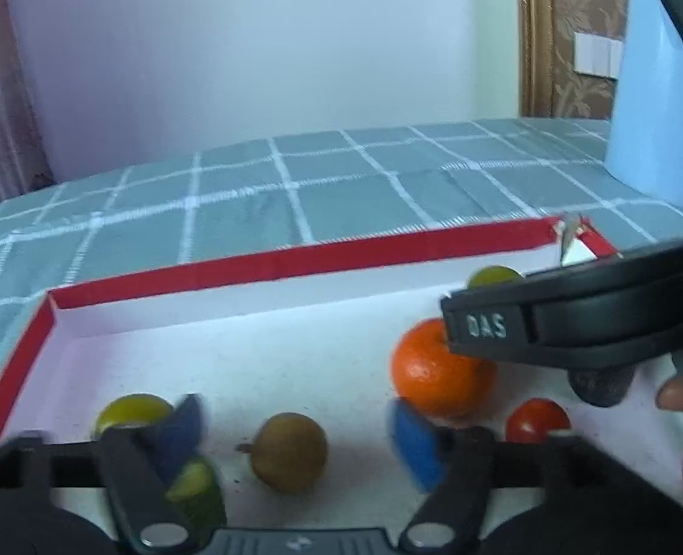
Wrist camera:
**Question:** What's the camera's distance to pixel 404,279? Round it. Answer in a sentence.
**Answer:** The distance from the camera to pixel 404,279 is 0.26m.

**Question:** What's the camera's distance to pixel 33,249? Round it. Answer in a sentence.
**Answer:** The distance from the camera to pixel 33,249 is 0.34m.

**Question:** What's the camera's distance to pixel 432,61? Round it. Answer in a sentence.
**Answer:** The distance from the camera to pixel 432,61 is 0.95m.

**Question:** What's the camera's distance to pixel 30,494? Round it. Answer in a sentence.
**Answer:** The distance from the camera to pixel 30,494 is 0.06m.

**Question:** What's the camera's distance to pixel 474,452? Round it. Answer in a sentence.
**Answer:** The distance from the camera to pixel 474,452 is 0.09m.

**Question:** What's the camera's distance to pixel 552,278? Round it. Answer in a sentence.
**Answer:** The distance from the camera to pixel 552,278 is 0.10m.

